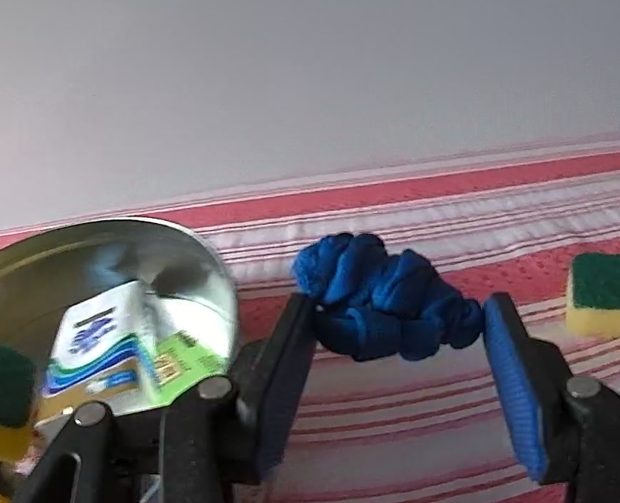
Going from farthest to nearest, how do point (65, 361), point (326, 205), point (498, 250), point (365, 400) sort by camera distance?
point (326, 205) > point (498, 250) > point (365, 400) > point (65, 361)

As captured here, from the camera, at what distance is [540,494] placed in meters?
0.137

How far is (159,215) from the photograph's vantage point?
443 mm

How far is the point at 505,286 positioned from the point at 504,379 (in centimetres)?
17.9

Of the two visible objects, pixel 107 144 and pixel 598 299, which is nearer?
pixel 598 299

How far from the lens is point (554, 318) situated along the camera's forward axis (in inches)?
8.53

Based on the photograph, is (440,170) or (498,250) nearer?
(498,250)

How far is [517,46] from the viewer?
1.267 feet

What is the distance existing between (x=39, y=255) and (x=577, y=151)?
52.3 cm

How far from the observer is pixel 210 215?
16.58 inches

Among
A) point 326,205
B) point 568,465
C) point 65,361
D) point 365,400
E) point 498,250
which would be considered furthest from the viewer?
point 326,205

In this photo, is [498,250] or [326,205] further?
[326,205]

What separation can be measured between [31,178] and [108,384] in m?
0.427

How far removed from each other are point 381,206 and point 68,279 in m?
0.262

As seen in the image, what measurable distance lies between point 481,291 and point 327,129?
252 mm

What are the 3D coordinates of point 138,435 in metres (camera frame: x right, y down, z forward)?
(-0.036, 0.037, 0.078)

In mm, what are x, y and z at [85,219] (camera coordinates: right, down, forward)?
(-275, -30, 481)

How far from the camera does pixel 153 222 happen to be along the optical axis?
0.254 meters

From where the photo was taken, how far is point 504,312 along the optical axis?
0.333 ft

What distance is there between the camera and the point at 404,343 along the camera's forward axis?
11.3cm

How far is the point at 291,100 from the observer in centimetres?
41.8

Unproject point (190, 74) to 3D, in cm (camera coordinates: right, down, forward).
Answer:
(-12.5, -17.0, 40.1)

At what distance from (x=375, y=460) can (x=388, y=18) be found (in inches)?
14.83
